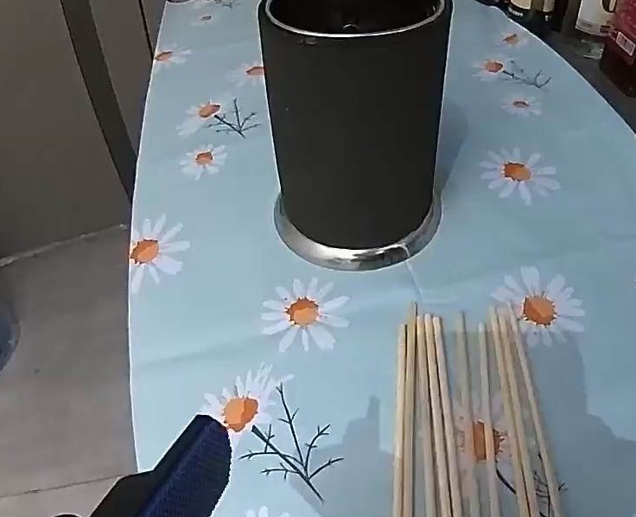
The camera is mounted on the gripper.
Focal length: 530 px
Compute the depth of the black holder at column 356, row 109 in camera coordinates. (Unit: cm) About 27.1 cm
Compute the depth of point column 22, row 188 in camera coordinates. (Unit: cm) About 146.7 cm
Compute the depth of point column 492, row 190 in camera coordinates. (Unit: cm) About 39.4 cm
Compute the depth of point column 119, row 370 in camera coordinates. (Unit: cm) About 137.1 cm
